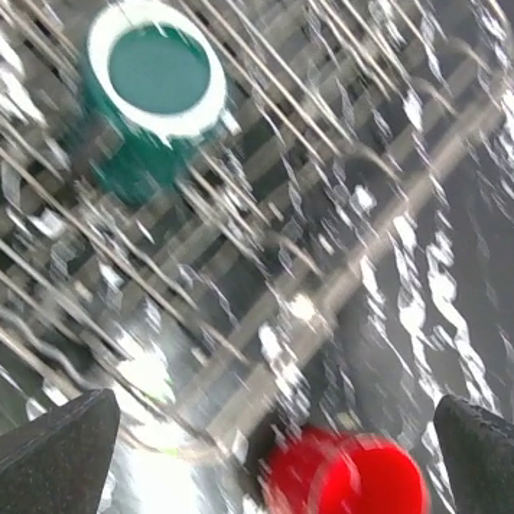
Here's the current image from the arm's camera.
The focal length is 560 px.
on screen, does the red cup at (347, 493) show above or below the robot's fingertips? below
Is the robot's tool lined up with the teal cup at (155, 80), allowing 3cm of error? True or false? false
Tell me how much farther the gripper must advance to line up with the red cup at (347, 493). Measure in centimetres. approximately 10.3cm
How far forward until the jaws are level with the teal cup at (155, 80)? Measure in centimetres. approximately 21.2cm
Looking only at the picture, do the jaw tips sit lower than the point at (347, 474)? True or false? false
